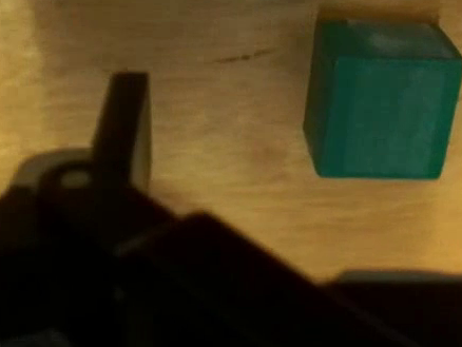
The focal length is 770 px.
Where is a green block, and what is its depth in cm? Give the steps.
Pixel: (386, 71)
Opposite edges: (381, 177), (386, 21)
Span in pixels = sqrt((386 - 381)**2 + (177 - 21)**2) = 156 px
Real span ~ 4.5 cm
Distance from the camera = focal length * real span / span in pixels = 770 * 4.5 / 156 = 22.2 cm
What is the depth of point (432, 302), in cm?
9.3
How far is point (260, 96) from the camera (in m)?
0.242
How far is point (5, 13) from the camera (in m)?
0.228
